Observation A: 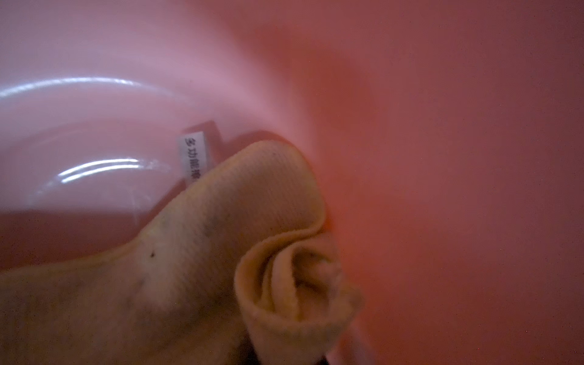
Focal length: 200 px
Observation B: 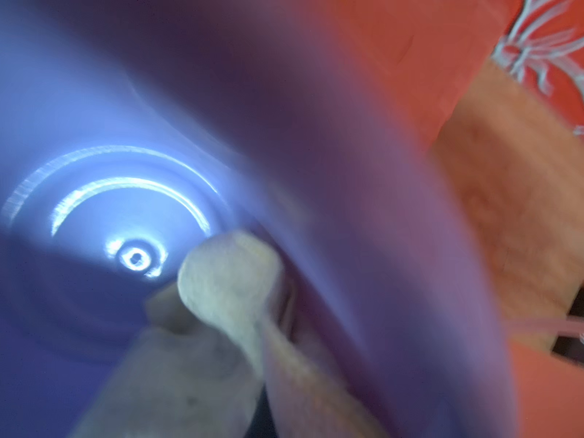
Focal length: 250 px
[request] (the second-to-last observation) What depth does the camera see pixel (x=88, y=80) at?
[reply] 7.6cm
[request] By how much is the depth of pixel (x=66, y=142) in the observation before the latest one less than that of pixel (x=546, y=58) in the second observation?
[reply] 20.7cm
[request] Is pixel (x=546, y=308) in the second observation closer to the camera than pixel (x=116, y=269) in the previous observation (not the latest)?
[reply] no
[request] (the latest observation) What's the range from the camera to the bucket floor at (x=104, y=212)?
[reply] 10.7cm
